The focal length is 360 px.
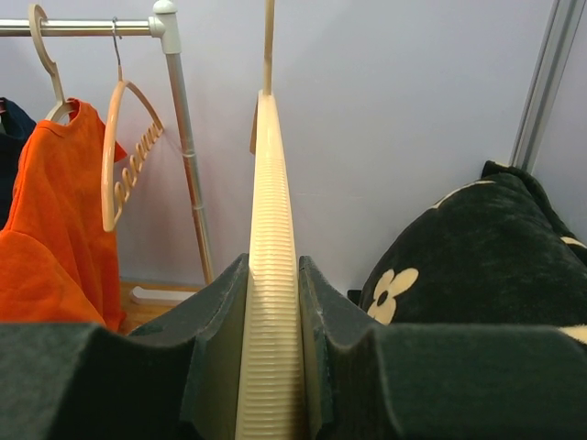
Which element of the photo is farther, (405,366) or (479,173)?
(479,173)

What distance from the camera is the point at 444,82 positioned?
61.3 centimetres

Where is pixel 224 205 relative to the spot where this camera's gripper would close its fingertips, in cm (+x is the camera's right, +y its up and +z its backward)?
(-14.0, 4.6, -63.3)

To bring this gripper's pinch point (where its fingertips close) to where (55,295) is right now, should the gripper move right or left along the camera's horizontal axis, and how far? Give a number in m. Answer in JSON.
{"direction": "left", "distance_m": 0.216}

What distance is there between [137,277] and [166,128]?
0.404 m

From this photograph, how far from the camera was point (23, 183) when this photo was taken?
325mm

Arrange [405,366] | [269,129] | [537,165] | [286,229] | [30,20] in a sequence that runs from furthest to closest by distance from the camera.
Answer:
[537,165] > [30,20] > [269,129] > [286,229] > [405,366]

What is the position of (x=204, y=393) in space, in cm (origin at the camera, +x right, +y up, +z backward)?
(-1.7, -3.4, -6.8)

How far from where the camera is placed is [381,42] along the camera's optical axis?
0.603 m

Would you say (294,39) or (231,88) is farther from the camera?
(231,88)

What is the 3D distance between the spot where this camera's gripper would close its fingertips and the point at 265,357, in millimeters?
52

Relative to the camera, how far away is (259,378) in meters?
0.098

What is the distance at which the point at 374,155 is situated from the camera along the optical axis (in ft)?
2.251

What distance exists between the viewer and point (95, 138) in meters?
0.563

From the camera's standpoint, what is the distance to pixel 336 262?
802 millimetres

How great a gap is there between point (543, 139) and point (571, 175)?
0.101 metres

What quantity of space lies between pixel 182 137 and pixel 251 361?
520 millimetres

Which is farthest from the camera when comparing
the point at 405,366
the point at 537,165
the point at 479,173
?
the point at 479,173

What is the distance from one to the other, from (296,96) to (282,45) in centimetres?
9.1

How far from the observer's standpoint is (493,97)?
0.611m

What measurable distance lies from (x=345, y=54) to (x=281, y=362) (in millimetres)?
620

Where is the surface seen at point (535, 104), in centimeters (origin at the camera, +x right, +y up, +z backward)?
(40.8, 19.0, -58.9)

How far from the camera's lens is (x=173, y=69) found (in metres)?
0.503

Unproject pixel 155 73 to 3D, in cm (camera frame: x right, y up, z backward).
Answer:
(-26.0, 27.6, -68.0)

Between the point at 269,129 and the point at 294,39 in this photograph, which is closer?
the point at 269,129

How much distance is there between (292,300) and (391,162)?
0.619 m

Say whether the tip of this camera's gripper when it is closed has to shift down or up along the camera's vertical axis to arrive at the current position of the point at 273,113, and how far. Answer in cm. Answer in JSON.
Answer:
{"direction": "up", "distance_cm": 7.7}
